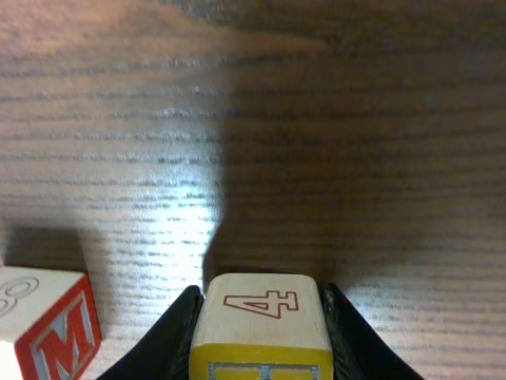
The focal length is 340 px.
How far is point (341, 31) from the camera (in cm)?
7.4
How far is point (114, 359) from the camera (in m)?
0.060
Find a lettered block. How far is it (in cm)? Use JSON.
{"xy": [259, 336], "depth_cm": 7.1}
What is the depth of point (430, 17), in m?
0.071
